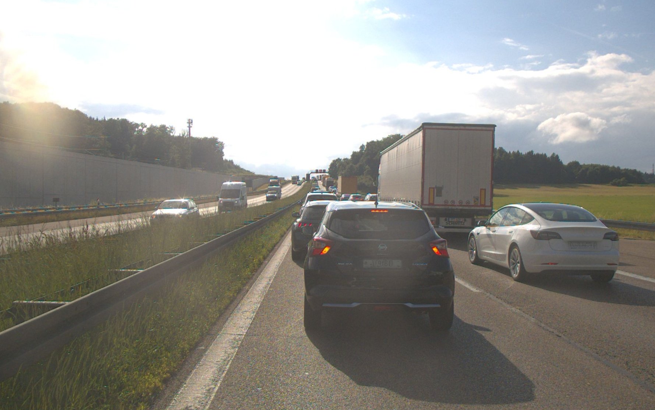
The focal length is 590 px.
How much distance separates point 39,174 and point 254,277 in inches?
1912

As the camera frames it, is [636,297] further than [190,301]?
Yes

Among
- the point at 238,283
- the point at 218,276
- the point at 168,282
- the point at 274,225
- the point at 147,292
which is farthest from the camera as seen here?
the point at 274,225

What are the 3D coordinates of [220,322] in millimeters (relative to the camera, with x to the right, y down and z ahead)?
(-1320, 1383, 7349)

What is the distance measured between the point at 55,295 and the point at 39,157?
54.0 metres

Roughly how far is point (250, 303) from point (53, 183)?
53.5m

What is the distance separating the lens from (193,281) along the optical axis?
305 inches

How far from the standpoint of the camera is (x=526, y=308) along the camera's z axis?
842 centimetres

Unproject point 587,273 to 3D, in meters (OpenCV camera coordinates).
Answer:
(4.65, 1.16, 10.61)

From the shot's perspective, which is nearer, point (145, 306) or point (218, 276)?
point (145, 306)

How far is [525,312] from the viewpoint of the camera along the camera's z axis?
8.07 metres

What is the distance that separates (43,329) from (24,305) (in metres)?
0.41

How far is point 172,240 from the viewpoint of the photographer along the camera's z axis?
31.2ft

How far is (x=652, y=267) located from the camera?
13.6 meters

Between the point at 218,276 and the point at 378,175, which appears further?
the point at 378,175

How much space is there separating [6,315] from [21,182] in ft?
169

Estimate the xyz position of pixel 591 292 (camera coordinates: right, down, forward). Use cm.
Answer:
(440, 139, 990)

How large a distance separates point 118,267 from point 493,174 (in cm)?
1672

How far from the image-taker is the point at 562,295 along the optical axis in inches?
379

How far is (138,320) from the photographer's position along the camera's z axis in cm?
584

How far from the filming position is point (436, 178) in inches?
822

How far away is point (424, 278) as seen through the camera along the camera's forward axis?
21.8 feet

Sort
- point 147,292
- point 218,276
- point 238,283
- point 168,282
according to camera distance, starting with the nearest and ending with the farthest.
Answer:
point 147,292 < point 168,282 < point 218,276 < point 238,283
